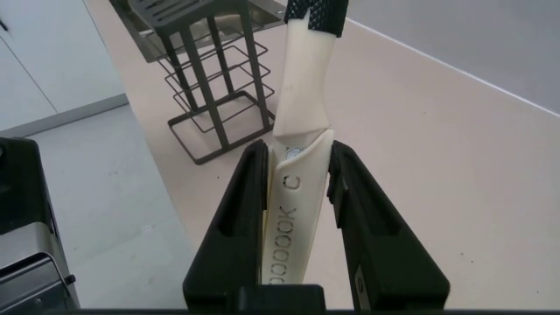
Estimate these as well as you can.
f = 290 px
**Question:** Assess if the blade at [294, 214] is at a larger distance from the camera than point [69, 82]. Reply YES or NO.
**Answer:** NO.

